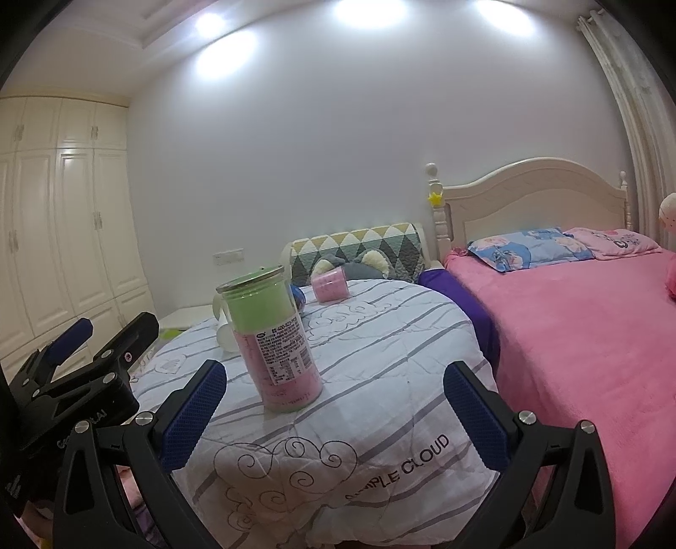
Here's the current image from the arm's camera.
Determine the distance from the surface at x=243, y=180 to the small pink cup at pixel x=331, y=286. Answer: 1.25 meters
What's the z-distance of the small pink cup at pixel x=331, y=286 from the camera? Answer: 0.53 meters
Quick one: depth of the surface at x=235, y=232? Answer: 1.55 meters
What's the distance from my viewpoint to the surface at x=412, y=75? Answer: 1.07 meters
